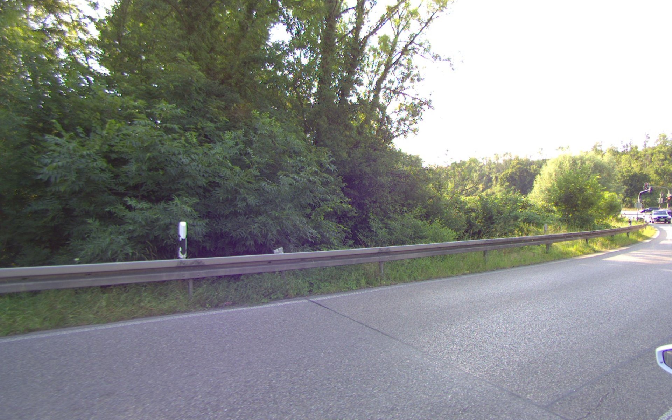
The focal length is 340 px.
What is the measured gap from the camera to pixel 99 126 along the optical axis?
727cm

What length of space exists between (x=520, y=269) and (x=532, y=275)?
93 cm

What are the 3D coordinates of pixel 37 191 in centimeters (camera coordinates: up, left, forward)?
(36, 540, 619)

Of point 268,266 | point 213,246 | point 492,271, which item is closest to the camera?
point 268,266

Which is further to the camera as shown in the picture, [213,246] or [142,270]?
[213,246]

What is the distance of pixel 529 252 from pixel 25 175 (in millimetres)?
13123

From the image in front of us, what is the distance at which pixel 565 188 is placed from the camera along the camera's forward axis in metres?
21.1

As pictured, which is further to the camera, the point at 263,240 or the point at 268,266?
the point at 263,240

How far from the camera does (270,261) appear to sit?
20.4 feet

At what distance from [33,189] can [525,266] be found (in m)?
11.1

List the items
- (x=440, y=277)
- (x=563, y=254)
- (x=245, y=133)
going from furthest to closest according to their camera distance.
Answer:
(x=563, y=254) → (x=245, y=133) → (x=440, y=277)

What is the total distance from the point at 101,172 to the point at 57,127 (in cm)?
154

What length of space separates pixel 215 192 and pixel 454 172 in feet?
72.0

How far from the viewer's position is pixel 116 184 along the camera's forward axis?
6.69m

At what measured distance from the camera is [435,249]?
8.57 meters

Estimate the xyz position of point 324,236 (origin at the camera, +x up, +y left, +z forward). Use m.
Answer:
(-0.67, 0.41, 10.24)

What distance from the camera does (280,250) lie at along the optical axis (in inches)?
253

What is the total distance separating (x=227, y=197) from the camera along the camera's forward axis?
698cm

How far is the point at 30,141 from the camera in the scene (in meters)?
6.83

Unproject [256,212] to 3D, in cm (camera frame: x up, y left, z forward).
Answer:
(0, 188, 790)

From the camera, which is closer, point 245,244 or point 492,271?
point 245,244

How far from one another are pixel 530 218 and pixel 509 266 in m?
13.0

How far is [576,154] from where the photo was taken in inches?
1841
